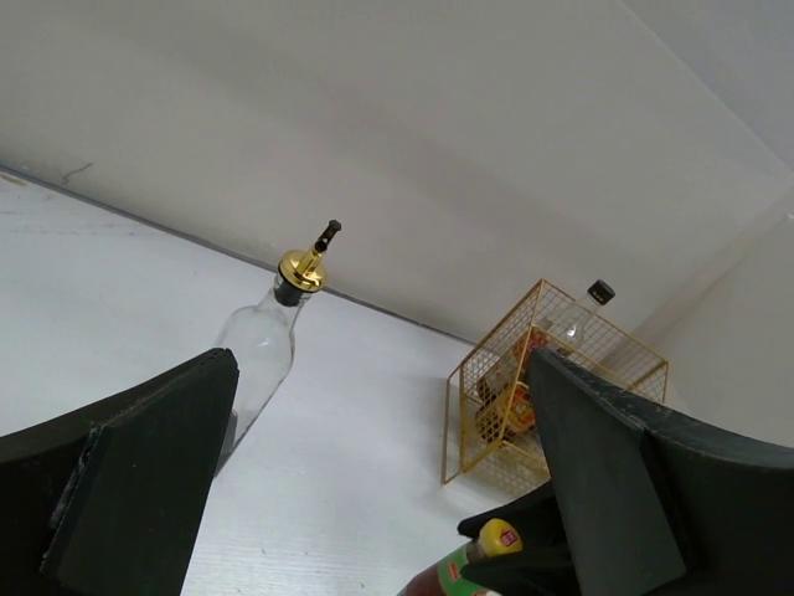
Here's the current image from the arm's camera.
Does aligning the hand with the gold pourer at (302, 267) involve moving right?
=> No.
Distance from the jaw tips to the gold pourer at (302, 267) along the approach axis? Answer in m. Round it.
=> 0.15
